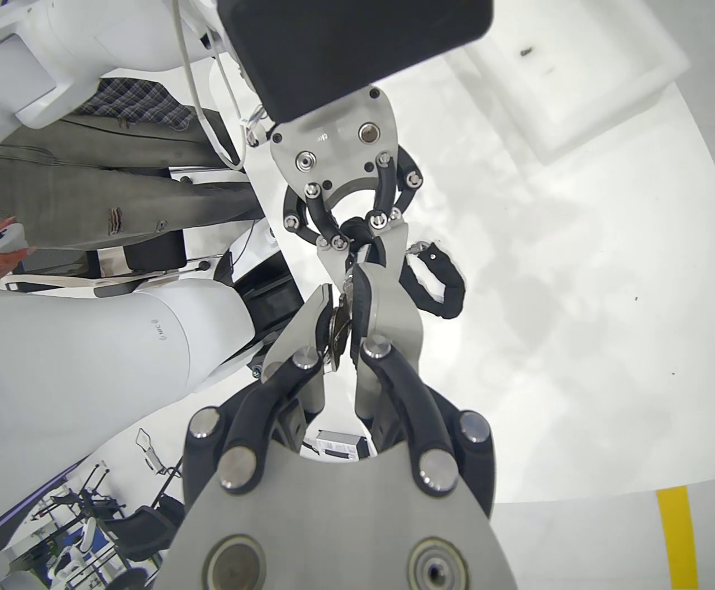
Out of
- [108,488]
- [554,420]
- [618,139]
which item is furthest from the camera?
[108,488]

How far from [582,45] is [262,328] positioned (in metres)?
0.985

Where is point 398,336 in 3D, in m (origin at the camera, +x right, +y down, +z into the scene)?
(0.019, 0.019, 0.100)

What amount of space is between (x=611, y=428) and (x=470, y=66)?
53.4cm

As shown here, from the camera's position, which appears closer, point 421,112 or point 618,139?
point 618,139

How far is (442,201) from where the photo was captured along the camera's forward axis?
38.7cm

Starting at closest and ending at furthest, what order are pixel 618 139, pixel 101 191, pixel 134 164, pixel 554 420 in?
pixel 618 139
pixel 554 420
pixel 101 191
pixel 134 164

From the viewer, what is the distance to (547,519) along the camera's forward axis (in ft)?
1.468

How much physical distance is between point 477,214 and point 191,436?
1.319 ft

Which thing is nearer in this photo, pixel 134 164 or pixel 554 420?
pixel 554 420

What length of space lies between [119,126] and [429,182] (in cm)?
76.1

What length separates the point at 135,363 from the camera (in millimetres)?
378

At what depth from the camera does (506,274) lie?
36.9 centimetres

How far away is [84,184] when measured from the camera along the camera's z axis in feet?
1.852

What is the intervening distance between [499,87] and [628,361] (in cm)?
39.5

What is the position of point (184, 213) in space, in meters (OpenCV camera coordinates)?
(-0.483, -0.219, 0.777)

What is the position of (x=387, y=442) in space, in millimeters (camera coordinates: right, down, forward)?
(12, 47, 80)

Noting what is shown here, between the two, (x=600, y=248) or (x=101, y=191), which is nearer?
(x=600, y=248)

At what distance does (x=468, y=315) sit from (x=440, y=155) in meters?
0.241

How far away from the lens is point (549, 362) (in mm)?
364

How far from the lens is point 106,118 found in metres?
0.597

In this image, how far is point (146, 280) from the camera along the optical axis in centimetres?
108.9

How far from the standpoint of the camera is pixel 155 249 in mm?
1001
